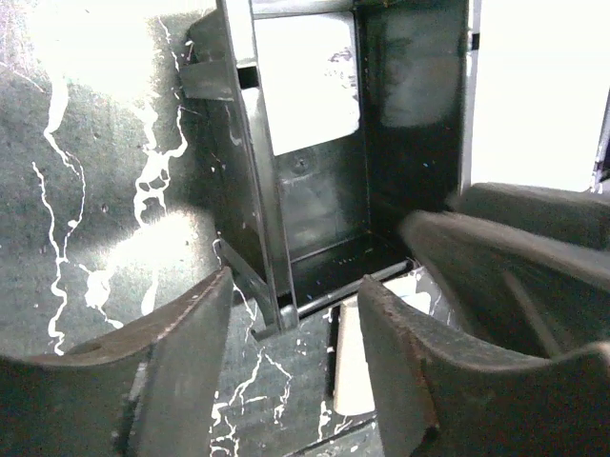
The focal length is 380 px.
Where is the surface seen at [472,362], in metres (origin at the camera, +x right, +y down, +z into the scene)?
(0.028, 0.021, 0.060)

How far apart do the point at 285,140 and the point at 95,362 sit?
0.593 feet

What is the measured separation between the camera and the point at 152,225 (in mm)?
201

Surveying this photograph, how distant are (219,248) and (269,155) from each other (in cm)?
10.3

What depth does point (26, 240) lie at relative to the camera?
17.5 cm

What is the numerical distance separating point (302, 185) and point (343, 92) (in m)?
0.060

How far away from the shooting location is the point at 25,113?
0.524 ft

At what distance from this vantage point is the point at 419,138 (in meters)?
0.206

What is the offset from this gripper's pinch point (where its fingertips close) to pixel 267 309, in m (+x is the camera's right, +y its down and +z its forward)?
(-0.012, 0.018, 0.024)

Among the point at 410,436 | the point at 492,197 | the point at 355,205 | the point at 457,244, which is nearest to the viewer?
the point at 410,436

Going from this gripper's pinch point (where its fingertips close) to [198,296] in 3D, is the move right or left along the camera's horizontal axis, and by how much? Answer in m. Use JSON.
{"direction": "left", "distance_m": 0.028}

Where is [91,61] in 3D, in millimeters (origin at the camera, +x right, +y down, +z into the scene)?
(-92, -76, 165)

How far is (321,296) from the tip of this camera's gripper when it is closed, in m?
0.072

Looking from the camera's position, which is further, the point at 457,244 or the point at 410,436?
the point at 457,244

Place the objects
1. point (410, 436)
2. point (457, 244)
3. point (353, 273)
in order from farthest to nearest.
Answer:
1. point (353, 273)
2. point (457, 244)
3. point (410, 436)

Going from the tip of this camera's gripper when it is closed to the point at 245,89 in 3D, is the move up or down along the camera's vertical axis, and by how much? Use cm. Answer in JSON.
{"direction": "up", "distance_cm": 6.6}

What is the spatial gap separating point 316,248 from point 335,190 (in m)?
0.042

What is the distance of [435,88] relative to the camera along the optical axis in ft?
0.617

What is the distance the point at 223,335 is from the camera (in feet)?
0.436

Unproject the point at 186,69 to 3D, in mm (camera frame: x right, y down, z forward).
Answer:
(-52, -75, 173)

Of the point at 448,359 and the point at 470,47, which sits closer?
the point at 448,359

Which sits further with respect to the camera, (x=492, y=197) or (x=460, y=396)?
(x=492, y=197)

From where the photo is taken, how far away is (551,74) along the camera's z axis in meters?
0.291

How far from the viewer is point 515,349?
11.6 centimetres

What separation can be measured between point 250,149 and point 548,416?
113 mm

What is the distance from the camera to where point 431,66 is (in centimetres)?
18.7

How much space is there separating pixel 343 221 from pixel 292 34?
0.123 meters
